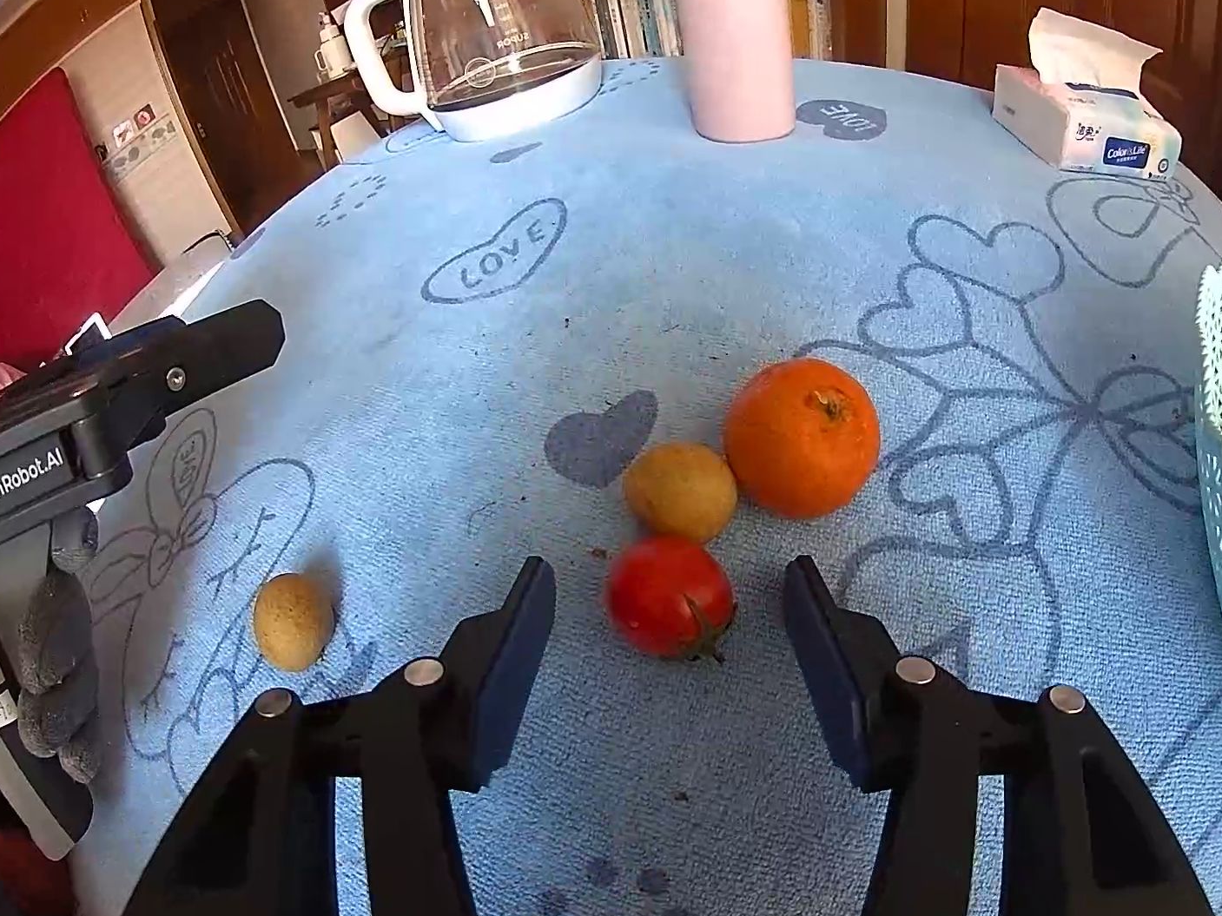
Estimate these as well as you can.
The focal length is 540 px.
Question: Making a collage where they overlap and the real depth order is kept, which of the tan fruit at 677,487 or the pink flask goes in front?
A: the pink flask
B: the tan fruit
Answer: B

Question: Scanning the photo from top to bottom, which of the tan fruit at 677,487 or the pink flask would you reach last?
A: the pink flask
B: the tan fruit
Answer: B

